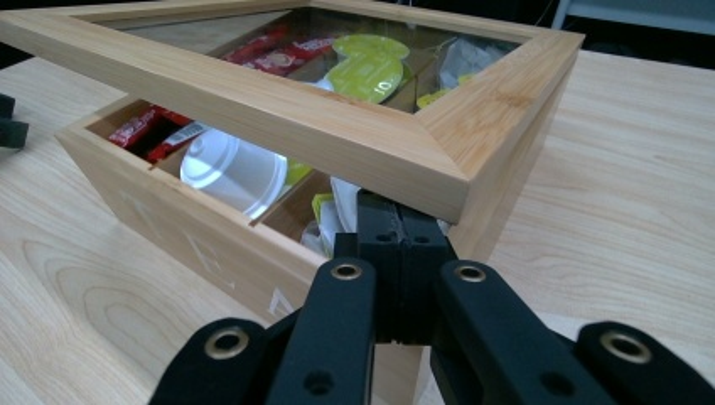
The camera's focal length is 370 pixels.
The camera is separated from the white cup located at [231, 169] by 0.165 metres.
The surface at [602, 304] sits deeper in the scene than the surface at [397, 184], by 0.104 metres.
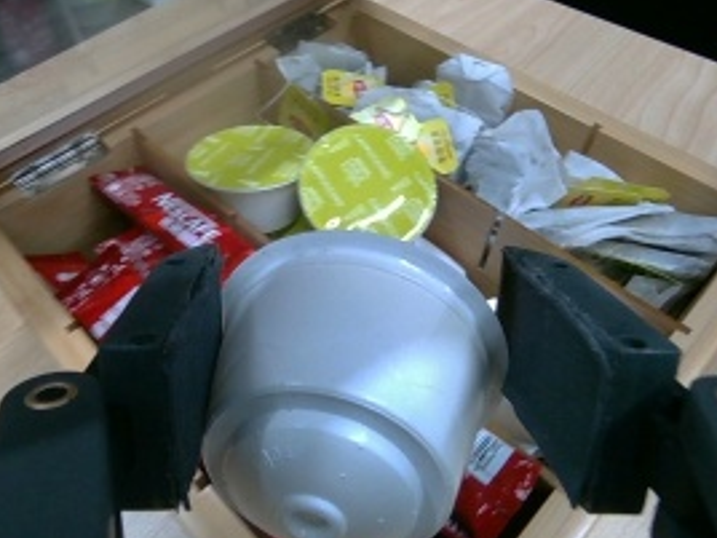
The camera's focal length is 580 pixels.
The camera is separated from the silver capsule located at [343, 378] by 0.071 metres.
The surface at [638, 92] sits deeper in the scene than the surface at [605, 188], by 0.157 metres.
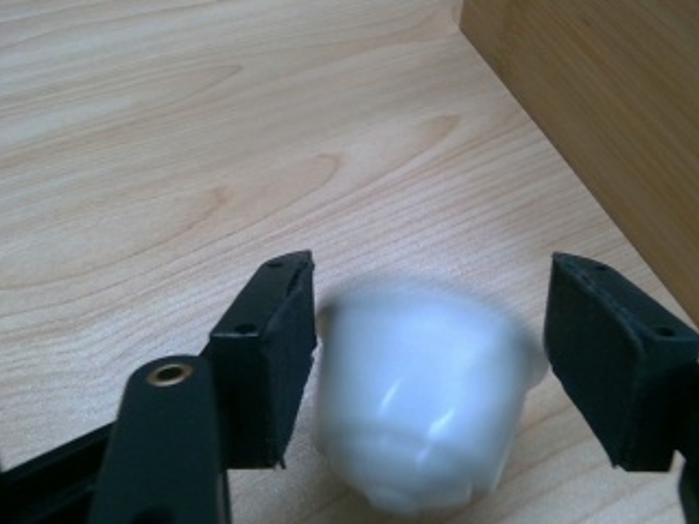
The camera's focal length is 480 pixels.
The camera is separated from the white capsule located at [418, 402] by 0.069 metres.
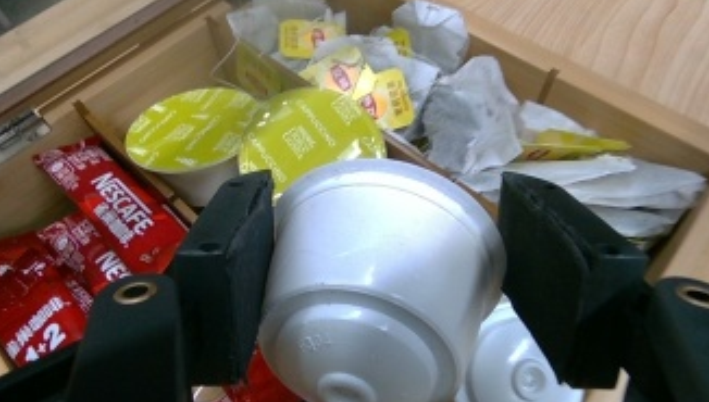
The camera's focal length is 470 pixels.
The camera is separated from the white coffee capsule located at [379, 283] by 0.070 metres.
